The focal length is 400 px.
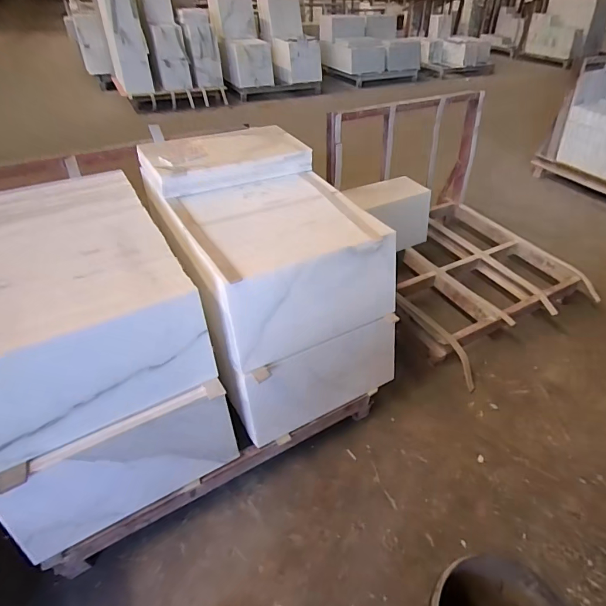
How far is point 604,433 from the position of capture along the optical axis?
69.23 inches

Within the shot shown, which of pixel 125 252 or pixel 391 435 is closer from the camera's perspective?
pixel 125 252

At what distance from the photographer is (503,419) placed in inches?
69.41

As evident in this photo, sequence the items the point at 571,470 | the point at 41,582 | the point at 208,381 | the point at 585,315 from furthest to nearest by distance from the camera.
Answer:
the point at 585,315 > the point at 571,470 > the point at 41,582 > the point at 208,381

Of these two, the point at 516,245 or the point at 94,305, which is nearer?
the point at 94,305

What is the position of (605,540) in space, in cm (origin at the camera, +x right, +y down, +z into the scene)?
(107.6, 84.3, 142.2)

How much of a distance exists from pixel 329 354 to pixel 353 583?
0.73 metres

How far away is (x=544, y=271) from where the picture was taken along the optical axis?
97.64 inches

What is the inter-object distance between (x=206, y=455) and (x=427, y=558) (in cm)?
82.2

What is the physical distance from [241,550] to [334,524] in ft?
1.08

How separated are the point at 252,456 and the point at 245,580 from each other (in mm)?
375

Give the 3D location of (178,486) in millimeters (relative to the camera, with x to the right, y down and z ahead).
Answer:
(-402, 591, 1290)

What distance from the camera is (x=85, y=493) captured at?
1163 millimetres

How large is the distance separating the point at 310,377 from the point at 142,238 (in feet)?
2.33

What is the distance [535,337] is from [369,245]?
1426 mm

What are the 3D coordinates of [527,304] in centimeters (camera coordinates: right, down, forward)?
(120.4, 0.8, 214.8)

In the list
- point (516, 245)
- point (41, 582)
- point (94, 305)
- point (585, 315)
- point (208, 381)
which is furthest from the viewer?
point (516, 245)

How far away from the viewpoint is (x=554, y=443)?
170.6 centimetres

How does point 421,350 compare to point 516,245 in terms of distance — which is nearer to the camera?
point 421,350

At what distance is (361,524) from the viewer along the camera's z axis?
4.685 feet

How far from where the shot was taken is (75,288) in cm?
105.6

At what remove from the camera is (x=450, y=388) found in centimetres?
183.6

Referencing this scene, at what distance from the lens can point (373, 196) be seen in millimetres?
2207
